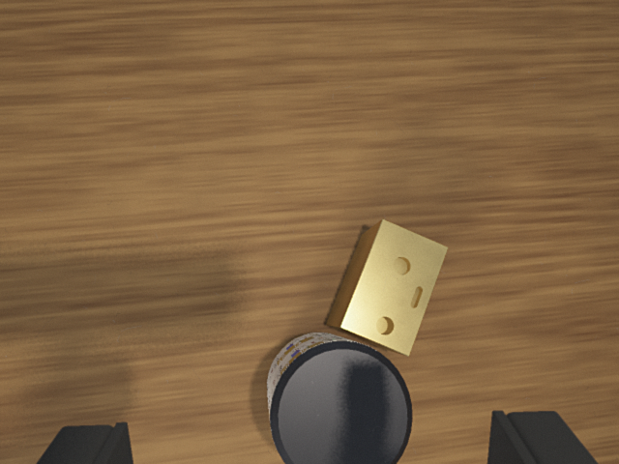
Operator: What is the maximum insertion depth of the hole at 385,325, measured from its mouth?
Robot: 0.6 inches
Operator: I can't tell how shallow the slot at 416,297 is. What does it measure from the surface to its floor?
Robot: 0.3 inches
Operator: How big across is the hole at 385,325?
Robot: 0.4 inches
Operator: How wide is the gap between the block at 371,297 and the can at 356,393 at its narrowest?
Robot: 0.2 inches
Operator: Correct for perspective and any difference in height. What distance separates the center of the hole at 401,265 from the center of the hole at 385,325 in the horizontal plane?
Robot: 1.5 inches
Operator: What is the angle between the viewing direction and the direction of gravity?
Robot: 11 deg
